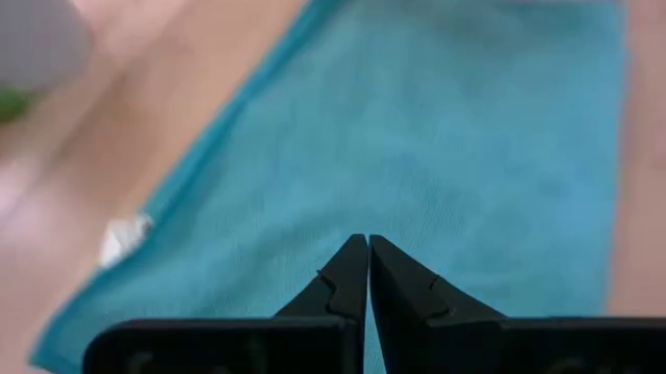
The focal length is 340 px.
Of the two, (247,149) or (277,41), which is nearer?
(247,149)

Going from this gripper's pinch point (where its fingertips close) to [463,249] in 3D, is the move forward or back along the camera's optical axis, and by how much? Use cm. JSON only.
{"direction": "forward", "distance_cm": 4.0}

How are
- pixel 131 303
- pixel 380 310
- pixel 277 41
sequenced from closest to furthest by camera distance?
pixel 380 310, pixel 131 303, pixel 277 41

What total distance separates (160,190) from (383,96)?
5.09 inches

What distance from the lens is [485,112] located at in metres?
0.188

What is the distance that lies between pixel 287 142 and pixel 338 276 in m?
0.116

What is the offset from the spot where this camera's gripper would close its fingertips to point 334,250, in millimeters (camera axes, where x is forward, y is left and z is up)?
(41, 11, -8)

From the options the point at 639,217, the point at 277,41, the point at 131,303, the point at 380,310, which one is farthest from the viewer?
the point at 277,41

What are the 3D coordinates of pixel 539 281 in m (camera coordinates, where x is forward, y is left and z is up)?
(0.143, -0.087, -0.039)

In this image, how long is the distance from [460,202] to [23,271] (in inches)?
7.83

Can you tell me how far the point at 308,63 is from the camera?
8.14 inches

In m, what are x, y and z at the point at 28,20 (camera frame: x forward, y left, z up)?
(0.176, 0.162, 0.090)

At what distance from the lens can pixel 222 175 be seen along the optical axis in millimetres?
169

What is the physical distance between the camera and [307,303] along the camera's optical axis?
6.3 centimetres

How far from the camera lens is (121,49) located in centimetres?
21.3

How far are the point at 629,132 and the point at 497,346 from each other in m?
0.212

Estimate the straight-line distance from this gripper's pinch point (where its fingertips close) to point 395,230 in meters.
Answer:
0.047

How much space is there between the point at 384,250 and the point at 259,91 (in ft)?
0.458

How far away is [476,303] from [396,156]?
0.118 metres

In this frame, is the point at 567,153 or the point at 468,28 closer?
the point at 567,153

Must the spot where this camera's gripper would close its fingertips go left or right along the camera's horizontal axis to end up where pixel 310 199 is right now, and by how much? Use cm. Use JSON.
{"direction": "left", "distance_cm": 2.2}

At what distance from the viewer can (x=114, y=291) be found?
0.463 ft

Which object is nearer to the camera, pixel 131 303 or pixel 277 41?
pixel 131 303

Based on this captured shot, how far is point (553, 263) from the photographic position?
0.147 meters

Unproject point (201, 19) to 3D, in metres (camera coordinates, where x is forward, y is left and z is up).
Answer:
(0.227, 0.092, 0.116)

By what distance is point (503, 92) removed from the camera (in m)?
0.194

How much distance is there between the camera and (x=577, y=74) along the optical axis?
0.201 metres
